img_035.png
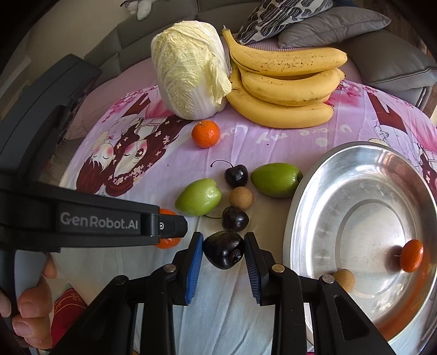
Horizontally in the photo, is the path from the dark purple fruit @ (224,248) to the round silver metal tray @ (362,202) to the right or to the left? right
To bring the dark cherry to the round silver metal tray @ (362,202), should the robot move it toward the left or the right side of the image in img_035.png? right
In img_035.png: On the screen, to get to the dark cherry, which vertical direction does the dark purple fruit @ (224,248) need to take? up
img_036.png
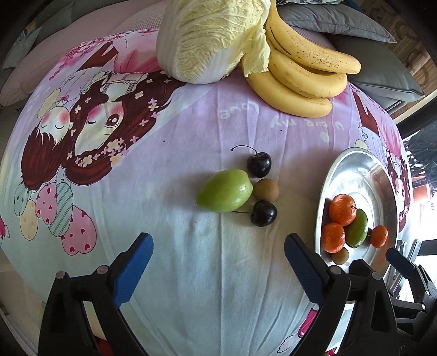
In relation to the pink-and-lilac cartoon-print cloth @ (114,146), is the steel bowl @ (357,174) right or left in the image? right
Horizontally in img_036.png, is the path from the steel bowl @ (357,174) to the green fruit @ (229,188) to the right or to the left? left
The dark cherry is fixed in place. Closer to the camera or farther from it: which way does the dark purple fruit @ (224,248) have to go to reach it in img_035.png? farther
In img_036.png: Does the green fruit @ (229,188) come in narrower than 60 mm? yes
